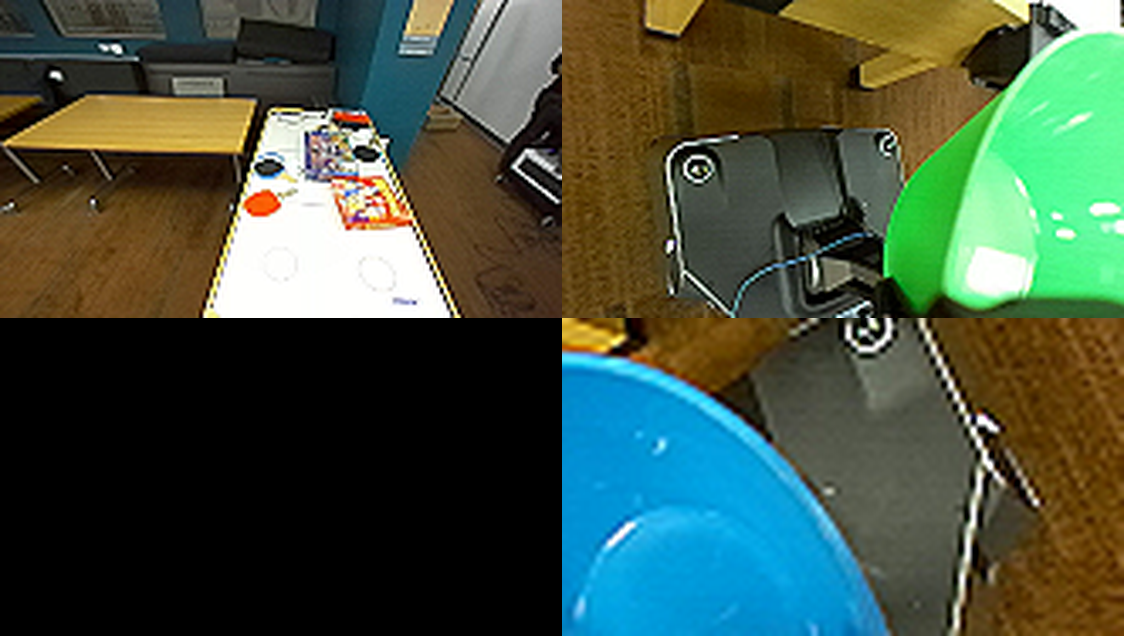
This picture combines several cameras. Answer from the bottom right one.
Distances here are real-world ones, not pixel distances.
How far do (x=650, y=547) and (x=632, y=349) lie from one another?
102.8cm

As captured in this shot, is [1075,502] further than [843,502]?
Yes

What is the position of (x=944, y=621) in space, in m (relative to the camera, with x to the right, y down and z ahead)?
(0.102, 0.147, 0.540)

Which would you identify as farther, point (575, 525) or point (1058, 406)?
point (1058, 406)

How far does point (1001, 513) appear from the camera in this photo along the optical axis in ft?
1.831

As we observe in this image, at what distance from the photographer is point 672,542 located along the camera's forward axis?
0.178 metres

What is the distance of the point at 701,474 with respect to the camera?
15.8cm

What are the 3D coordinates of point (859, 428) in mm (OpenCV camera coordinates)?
(18, -55, 590)

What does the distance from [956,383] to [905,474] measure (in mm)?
116

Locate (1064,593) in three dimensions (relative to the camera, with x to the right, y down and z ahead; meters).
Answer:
(0.319, 0.169, 0.795)

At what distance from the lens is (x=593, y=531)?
0.180 m

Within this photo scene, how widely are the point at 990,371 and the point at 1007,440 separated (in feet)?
0.356

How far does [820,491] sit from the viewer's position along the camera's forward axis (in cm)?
60.5

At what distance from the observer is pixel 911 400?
22.41 inches

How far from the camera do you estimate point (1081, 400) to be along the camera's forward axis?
0.780 m

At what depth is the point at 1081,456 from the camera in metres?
0.782

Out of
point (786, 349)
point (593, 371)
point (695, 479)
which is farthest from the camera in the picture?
point (786, 349)

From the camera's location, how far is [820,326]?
0.622 m

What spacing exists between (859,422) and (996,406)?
319 mm

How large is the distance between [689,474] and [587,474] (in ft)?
0.125

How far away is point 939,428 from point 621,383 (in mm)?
455

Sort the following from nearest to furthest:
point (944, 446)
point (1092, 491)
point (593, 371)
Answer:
point (593, 371)
point (944, 446)
point (1092, 491)

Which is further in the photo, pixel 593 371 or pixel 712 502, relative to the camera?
pixel 712 502
